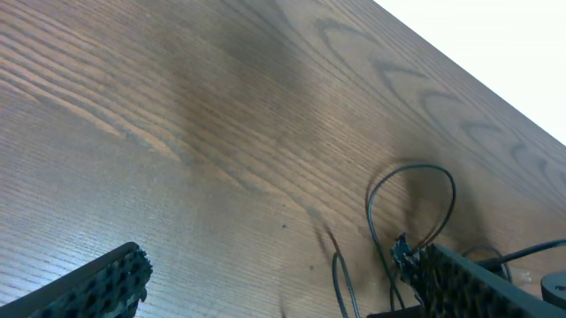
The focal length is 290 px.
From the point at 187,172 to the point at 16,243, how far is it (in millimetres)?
154

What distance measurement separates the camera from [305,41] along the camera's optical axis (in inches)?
15.23

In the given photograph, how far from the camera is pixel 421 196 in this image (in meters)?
0.434

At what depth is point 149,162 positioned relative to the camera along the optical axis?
29.4 centimetres

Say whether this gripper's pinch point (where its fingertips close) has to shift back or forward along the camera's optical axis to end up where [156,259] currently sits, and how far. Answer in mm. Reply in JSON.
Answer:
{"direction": "forward", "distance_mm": 191}

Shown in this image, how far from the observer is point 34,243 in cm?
25.0

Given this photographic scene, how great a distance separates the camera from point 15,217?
24.7 centimetres

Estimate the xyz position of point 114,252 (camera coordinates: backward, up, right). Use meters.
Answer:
(-0.083, -0.027, -0.050)

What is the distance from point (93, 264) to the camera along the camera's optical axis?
0.244ft

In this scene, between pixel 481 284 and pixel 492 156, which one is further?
pixel 492 156

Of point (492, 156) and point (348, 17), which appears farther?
point (492, 156)

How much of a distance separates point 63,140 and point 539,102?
73.6 cm

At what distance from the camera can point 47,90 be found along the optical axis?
0.268m

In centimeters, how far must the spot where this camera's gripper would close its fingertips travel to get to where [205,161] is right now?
24.0

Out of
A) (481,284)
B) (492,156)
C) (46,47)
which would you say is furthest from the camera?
(492,156)

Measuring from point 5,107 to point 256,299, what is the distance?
0.998 ft

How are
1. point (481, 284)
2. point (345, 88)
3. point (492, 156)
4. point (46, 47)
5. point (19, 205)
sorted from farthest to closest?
1. point (492, 156)
2. point (345, 88)
3. point (46, 47)
4. point (19, 205)
5. point (481, 284)

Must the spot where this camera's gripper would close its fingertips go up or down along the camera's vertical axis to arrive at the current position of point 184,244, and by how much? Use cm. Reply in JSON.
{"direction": "down", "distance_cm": 5.3}

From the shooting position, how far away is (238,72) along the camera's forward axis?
34.4 centimetres

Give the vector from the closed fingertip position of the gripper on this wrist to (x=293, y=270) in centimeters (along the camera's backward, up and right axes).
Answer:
(-24.5, -9.7, 1.0)

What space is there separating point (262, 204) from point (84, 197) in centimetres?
17.7

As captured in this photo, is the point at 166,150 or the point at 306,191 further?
the point at 306,191

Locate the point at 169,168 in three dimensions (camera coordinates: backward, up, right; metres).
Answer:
(-0.301, -0.008, -0.122)

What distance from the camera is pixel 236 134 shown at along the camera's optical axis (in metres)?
0.334

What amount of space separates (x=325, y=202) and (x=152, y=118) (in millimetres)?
225

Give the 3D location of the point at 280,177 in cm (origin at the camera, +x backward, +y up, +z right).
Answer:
(-34.9, -2.0, -0.5)

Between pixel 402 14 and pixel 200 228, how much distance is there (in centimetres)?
44.0
